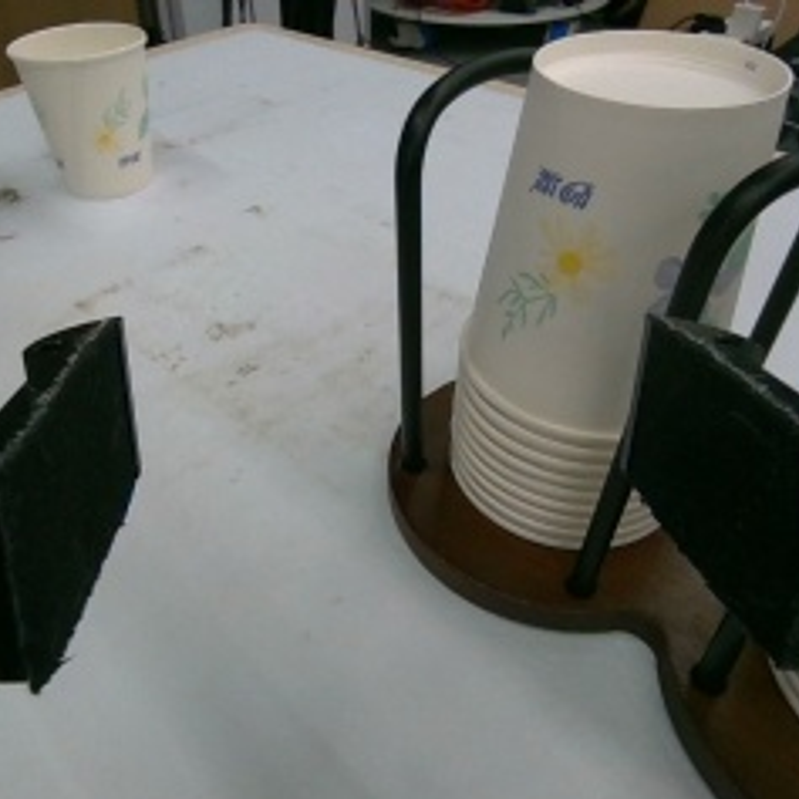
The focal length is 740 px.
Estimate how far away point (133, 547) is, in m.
0.23
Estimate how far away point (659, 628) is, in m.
0.20
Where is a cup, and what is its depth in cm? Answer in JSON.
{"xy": [99, 112], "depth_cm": 40.1}
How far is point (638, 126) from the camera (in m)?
0.14
